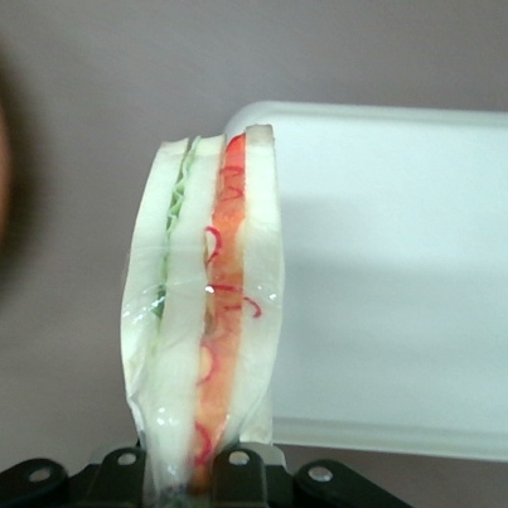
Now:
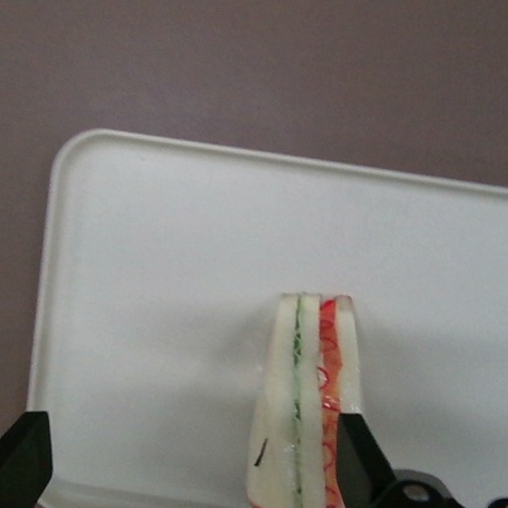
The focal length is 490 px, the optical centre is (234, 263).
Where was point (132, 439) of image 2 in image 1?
[302, 372]
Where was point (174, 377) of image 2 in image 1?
[336, 316]
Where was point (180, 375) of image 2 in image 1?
[342, 314]
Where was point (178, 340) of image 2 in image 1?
[338, 285]
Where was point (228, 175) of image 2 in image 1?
[378, 133]
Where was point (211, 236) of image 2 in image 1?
[364, 189]
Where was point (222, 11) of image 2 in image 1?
out of view
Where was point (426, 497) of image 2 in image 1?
on the gripper
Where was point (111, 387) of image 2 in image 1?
hidden
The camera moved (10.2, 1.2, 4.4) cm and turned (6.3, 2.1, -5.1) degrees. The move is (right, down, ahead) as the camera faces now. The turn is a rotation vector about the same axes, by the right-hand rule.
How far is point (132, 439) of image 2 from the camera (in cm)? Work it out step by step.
In image 1: (302, 372)
Lens distortion: small
With the camera's turn undone = (302, 372) rotated by (-6.3, -2.1, 5.1) degrees = (273, 435)
Parallax in x = 273 - 132 = 141 px
Pixels from centre = 273 - 234 = 39 px
Depth = (focal length * move right - pixels from centre * move ahead) / parallax = (490 * 10.2 - 39 * 4.4) / 141 = (4998 - 171.6) / 141 = 4826.4 / 141 = 34.2 cm
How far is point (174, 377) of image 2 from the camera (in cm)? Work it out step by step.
In image 1: (336, 316)
Lens distortion: small
With the camera's turn undone = (336, 316) rotated by (-6.3, -2.1, 5.1) degrees = (312, 379)
Parallax in x = 312 - 174 = 138 px
Pixels from centre = 312 - 234 = 78 px
Depth = (focal length * move right - pixels from centre * move ahead) / parallax = (490 * 10.2 - 78 * 4.4) / 138 = (4998 - 343.2) / 138 = 4654.8 / 138 = 33.7 cm
